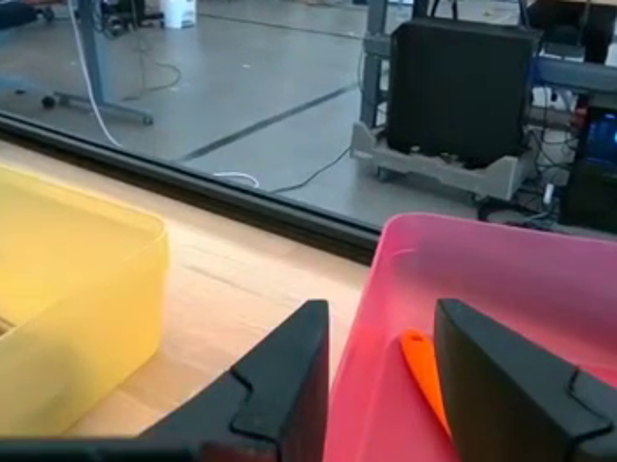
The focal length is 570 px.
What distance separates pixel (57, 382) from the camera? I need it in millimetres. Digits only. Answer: 225
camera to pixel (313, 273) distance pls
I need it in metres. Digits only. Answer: 0.355
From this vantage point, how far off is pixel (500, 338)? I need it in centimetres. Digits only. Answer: 8.4
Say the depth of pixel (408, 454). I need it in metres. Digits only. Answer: 0.233
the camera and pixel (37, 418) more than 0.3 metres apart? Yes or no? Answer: No
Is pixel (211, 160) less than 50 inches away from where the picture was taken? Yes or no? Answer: No
